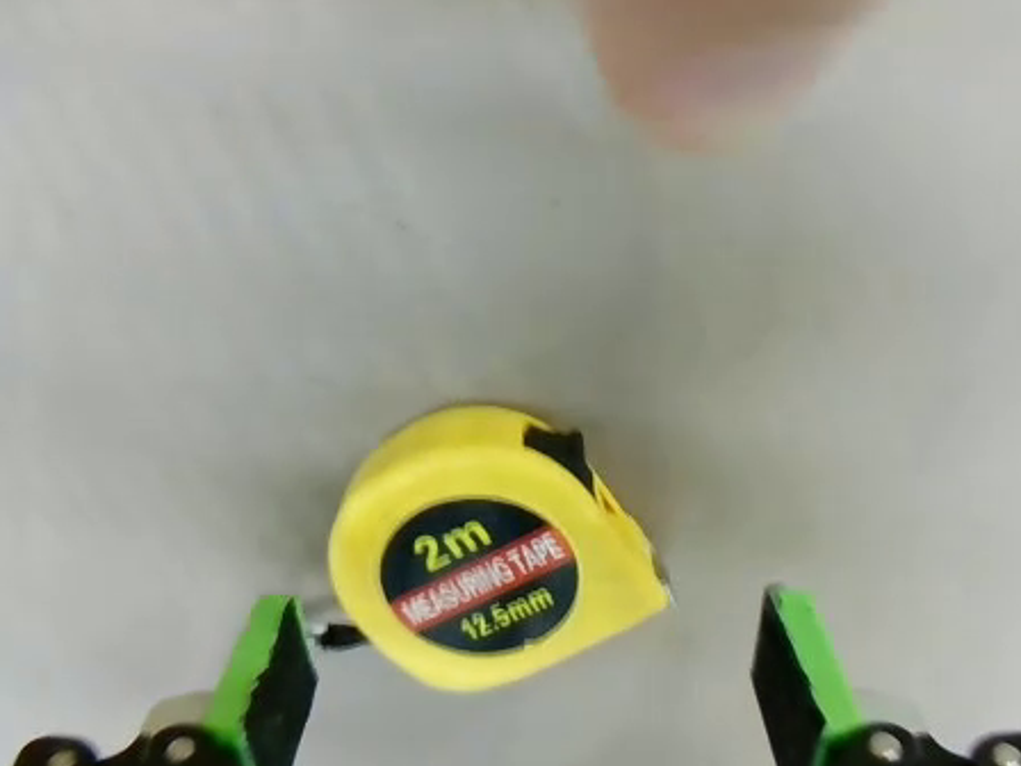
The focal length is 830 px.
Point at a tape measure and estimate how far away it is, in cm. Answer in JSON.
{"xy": [486, 557], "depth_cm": 15.6}
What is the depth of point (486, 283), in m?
0.16
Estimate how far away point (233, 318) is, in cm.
16.2
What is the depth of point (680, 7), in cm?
13.6
